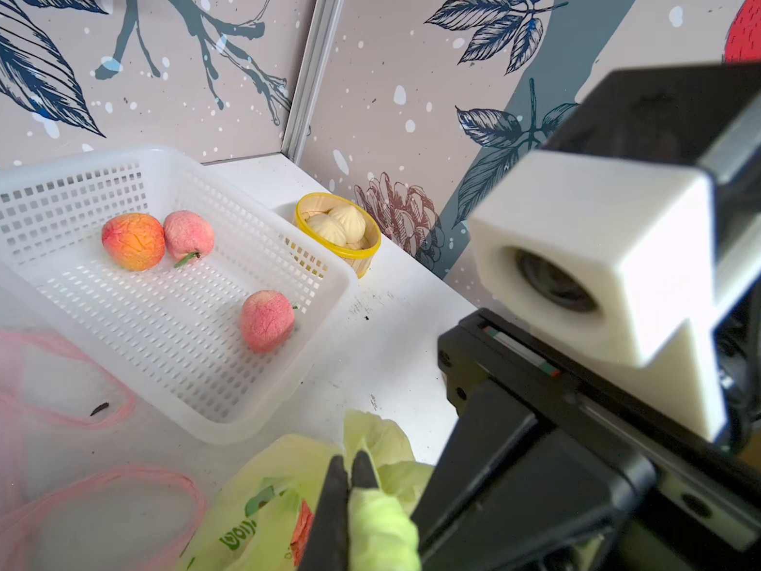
Measured against the claw, the white basket seen at (153, 323) lies left.
Looking through the camera, the peach seen at (130, 235) is about 0.39 m away.
The side offset from the fingertips to the peach seen at (130, 235) works out to 0.25 m left.
